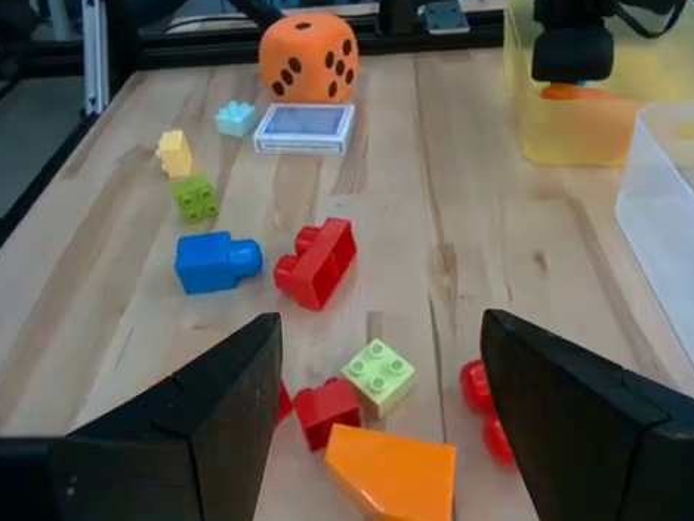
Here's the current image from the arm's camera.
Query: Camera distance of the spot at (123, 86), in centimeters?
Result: 62.1
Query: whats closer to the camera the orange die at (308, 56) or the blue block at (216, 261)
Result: blue block
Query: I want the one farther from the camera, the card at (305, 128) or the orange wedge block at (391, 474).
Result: card
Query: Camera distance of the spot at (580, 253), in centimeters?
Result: 35.6
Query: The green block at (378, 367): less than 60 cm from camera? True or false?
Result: True
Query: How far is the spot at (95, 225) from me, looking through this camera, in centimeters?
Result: 42.3
